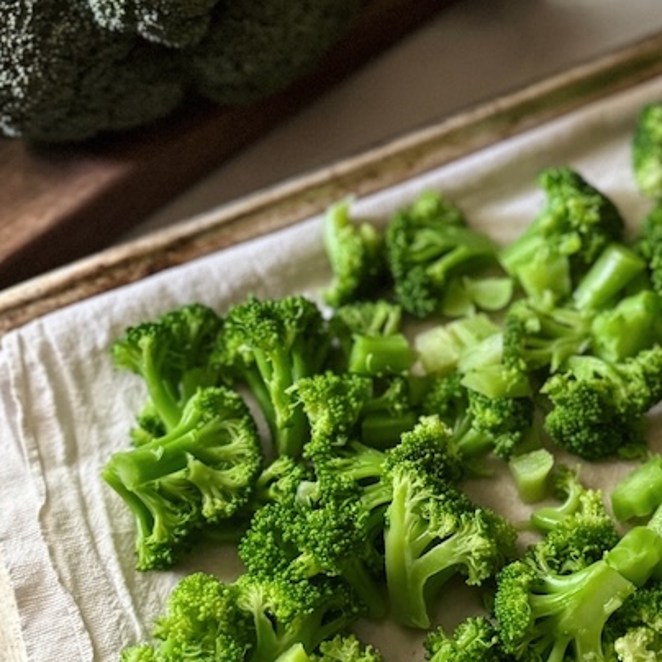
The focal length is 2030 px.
> From this vantage point, how far off is the broccoli floret at pixel (x=435, y=526) (centimeters)?
The broccoli floret at pixel (x=435, y=526) sits about 50.0cm away.
